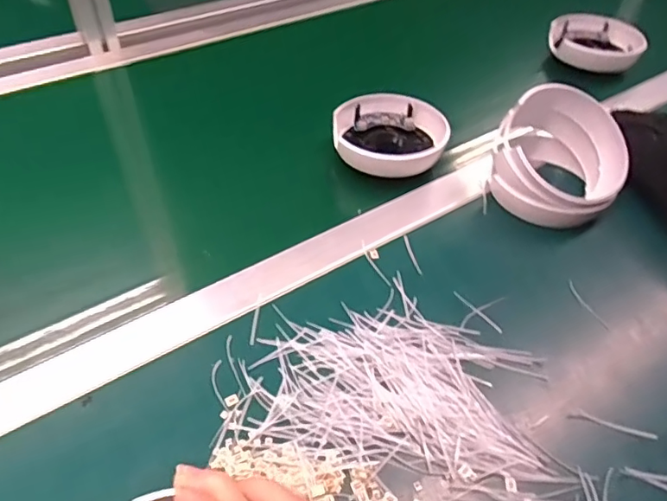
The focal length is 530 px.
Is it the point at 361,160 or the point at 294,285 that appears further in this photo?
the point at 361,160

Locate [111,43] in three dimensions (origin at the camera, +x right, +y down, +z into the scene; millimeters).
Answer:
(-298, -277, 708)

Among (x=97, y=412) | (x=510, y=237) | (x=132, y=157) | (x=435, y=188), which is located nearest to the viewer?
(x=97, y=412)

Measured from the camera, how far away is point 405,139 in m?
0.556

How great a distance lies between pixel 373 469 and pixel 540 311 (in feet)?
0.619

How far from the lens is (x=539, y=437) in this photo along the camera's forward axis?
34.7cm

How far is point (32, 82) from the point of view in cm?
70.0

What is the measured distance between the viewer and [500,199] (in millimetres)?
509

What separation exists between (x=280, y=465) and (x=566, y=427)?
191mm

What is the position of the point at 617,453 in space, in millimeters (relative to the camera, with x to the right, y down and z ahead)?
(184, 131, 343)

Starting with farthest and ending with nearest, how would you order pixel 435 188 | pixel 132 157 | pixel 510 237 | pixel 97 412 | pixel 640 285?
pixel 132 157
pixel 435 188
pixel 510 237
pixel 640 285
pixel 97 412

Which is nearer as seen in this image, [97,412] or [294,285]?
[97,412]

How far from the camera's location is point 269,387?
1.188ft

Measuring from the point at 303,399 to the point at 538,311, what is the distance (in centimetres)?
20.1

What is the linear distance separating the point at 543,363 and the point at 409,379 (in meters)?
0.104

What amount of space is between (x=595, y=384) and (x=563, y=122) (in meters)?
0.273

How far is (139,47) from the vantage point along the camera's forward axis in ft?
2.399

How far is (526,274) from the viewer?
17.76 inches

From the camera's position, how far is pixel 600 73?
0.695m

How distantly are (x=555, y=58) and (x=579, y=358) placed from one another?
1.607 feet

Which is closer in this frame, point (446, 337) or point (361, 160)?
point (446, 337)

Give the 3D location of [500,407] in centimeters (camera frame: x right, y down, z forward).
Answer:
(11.4, 10.7, 36.2)

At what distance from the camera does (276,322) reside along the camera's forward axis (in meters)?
0.402
